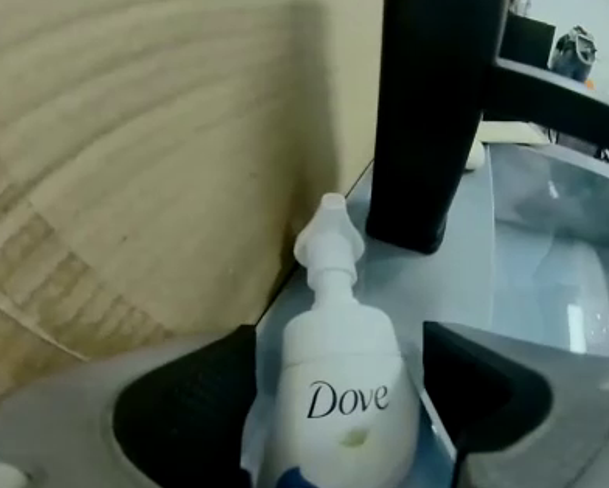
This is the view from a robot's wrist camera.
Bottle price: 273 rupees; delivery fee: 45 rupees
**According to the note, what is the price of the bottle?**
273 rupees

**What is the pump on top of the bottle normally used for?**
It is pressed to dispense the bottle's contents.

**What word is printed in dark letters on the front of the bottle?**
Dove

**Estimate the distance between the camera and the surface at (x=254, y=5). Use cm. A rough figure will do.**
~6 cm.

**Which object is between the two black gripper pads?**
the white pump bottle

